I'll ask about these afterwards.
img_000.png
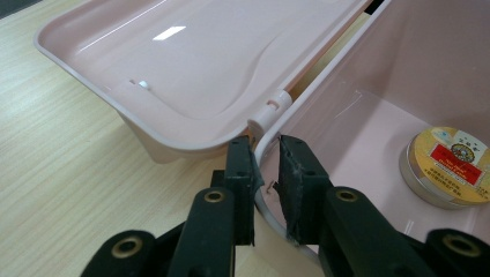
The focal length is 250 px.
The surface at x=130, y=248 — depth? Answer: 56 mm
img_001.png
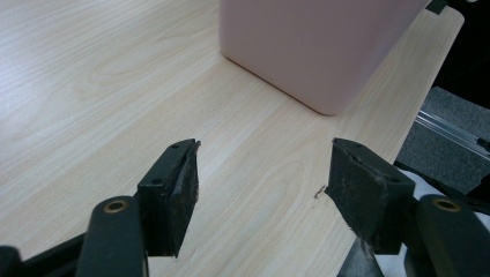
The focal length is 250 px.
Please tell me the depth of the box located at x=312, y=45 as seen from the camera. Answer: 190 mm
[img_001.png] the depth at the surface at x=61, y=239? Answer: 156 mm
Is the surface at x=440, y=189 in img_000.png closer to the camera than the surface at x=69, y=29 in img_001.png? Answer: Yes
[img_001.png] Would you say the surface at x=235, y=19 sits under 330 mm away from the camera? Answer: Yes
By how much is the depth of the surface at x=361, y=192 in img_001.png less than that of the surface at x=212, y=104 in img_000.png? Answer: 65 mm
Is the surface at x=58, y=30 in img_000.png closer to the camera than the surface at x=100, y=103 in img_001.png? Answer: Yes
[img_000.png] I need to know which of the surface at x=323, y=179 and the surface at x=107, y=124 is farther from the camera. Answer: The surface at x=107, y=124
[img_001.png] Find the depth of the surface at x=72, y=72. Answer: 232 mm
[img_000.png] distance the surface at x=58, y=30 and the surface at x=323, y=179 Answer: 191 mm
